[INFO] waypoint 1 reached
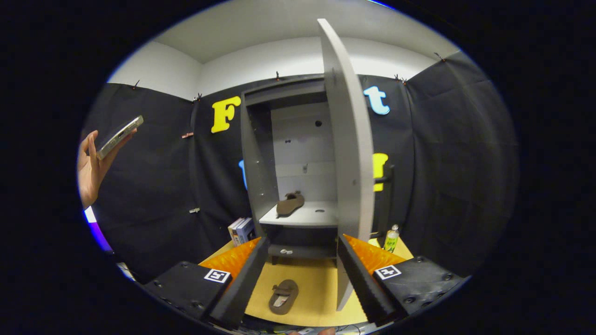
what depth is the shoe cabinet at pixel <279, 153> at 79.7 cm.
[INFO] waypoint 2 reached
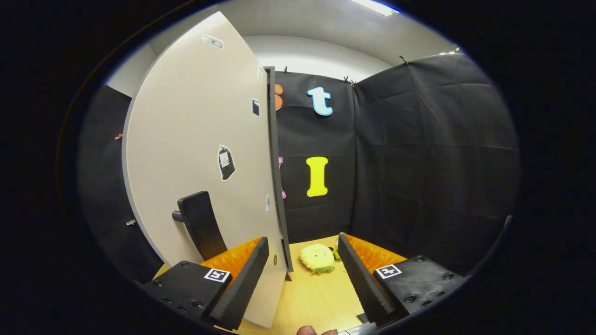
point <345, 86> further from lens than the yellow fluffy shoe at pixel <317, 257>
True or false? True.
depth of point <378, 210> 102.6 cm.
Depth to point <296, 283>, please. 49.3 cm.
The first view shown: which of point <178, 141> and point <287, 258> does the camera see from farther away Point <178, 141>.
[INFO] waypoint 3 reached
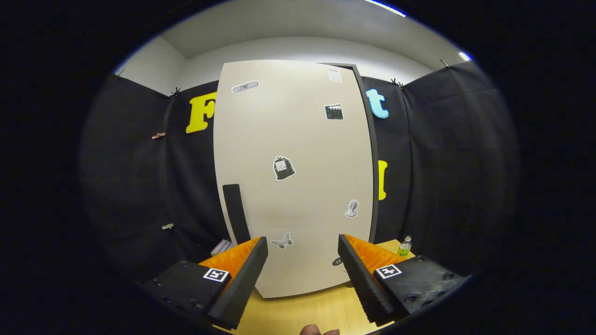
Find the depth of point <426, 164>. 85.7 cm.
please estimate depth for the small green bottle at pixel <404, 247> 49.7 cm.
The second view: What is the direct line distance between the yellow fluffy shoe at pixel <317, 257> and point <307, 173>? 65.0 cm.
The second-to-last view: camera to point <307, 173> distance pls 107.2 cm.
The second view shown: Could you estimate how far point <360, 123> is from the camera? 109.5 cm.
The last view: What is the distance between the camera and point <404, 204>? 101.1 cm.
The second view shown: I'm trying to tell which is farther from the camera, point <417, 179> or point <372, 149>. Point <372, 149>.
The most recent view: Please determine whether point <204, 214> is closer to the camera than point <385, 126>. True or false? True.
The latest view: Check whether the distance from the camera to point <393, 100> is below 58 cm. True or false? False.
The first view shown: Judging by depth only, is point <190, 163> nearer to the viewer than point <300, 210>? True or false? False.
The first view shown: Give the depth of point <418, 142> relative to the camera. 92.3 cm.
